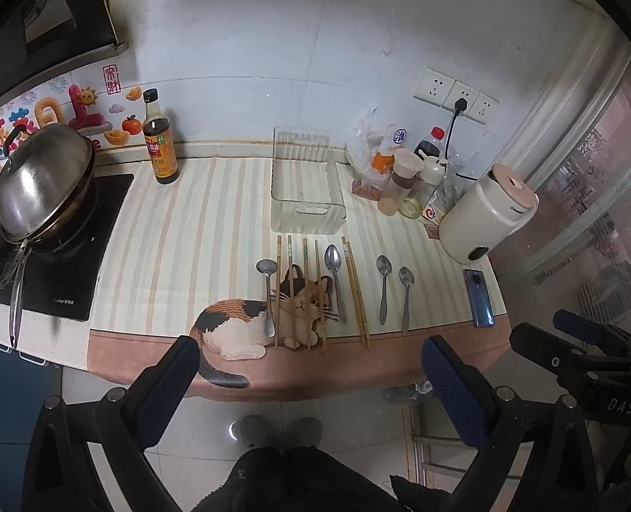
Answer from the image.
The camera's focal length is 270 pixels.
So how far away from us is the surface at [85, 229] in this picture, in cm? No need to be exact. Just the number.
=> 43
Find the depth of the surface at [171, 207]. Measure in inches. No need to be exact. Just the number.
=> 21
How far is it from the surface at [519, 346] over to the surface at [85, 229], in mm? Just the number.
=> 715
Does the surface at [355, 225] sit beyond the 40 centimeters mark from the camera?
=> yes
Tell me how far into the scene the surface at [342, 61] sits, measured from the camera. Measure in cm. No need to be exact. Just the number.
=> 47
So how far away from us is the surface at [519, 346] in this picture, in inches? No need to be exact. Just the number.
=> 5
